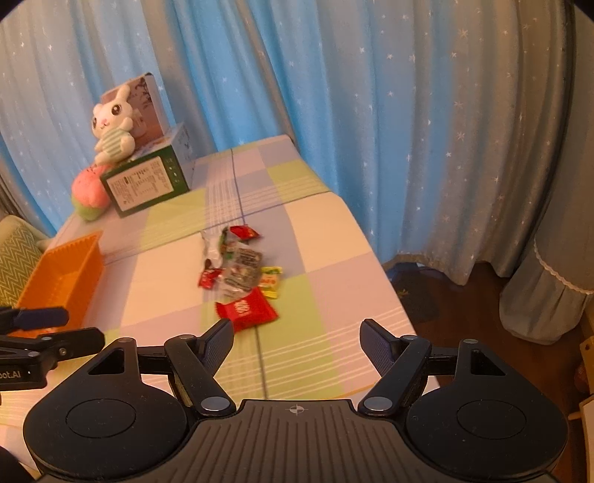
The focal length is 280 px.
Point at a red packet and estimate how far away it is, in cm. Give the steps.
Position in the image: (247, 310)
Edge pixels: (241, 298), (252, 327)
Span in the image = sqrt((252 - 241)^2 + (327 - 298)^2) = 31 px
Physical span: about 3.7 cm
Depth = focal length * physical span / span in the image = 280 * 3.7 / 31 = 33.4 cm
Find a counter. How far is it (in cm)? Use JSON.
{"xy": [334, 238], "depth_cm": 41.6}
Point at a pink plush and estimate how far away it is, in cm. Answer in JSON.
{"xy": [91, 193], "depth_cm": 57.7}
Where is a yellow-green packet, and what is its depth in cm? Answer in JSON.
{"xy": [271, 282], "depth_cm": 36.0}
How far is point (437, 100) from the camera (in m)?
0.713
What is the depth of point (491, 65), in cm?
54.3
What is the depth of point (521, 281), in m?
0.899
